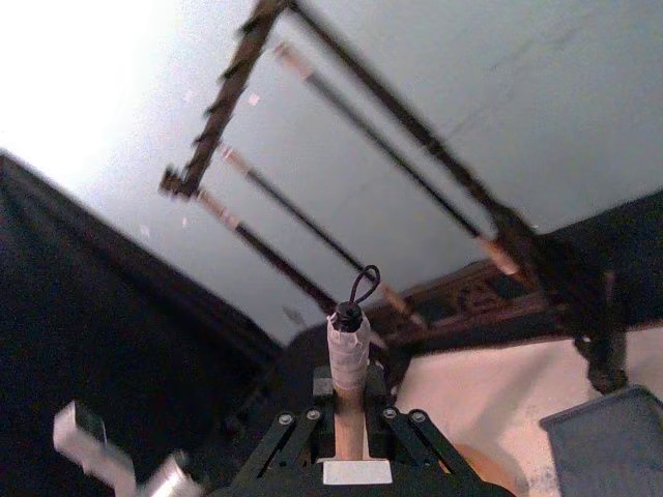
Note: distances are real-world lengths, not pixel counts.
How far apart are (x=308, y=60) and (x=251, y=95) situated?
0.107 meters

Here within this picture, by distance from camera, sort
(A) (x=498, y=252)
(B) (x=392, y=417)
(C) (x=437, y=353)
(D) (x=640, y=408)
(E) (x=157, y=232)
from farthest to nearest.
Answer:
(E) (x=157, y=232) > (C) (x=437, y=353) > (A) (x=498, y=252) > (D) (x=640, y=408) > (B) (x=392, y=417)

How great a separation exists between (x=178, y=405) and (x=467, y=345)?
2.605 ft

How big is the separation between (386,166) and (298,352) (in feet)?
1.779

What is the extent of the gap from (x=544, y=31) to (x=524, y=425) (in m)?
0.313

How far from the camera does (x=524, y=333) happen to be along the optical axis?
0.379 meters

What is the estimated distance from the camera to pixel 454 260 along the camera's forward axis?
568 mm

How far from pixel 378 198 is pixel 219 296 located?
685 millimetres

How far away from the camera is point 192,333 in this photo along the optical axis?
3.469 feet

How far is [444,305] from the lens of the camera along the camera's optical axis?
37.4 centimetres

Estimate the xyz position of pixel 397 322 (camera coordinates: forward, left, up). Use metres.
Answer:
(0.430, -0.072, -0.078)

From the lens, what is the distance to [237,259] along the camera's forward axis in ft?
2.890

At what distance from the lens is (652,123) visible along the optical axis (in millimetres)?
337

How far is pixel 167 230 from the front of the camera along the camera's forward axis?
93.7 cm

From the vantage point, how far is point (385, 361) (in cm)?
48.9

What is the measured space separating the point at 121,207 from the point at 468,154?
2.704 ft

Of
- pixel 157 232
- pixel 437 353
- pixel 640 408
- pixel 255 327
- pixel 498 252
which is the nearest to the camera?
pixel 640 408

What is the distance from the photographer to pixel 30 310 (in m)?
0.907

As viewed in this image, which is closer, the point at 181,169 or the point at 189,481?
the point at 189,481

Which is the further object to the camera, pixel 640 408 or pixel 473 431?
pixel 473 431

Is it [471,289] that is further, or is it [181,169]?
[181,169]

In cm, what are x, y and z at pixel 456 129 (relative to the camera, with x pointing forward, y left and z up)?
(42.3, -13.2, 12.4)

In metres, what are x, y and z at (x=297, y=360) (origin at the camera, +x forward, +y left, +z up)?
(0.878, 0.067, -0.241)
